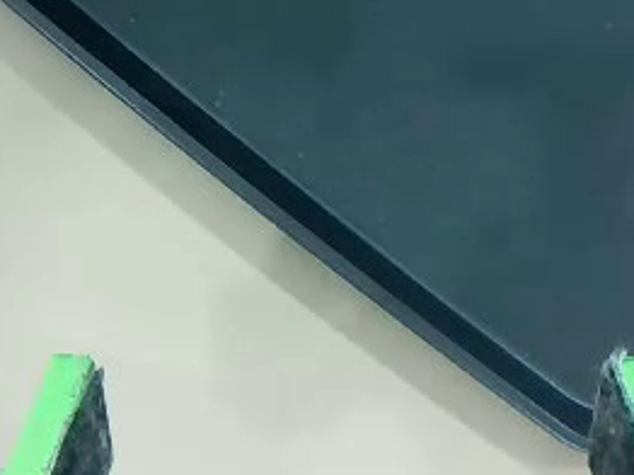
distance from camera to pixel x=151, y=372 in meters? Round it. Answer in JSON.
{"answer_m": 0.26}
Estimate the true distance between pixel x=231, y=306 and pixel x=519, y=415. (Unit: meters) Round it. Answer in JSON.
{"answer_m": 0.10}
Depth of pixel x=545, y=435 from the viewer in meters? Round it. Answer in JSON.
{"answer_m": 0.28}
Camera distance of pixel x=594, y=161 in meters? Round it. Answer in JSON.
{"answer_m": 0.28}
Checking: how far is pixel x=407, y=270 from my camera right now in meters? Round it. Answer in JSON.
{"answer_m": 0.27}
